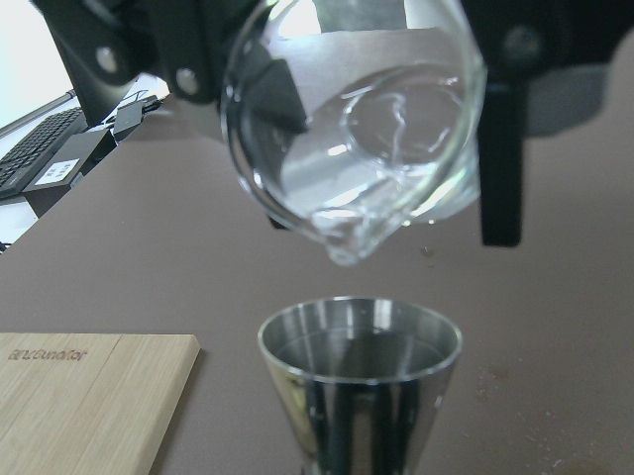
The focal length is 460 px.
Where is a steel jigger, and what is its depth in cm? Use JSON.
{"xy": [362, 370], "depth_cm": 12.5}
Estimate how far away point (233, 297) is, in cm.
41.7
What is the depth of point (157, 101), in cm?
109.2
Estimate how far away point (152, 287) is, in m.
0.446
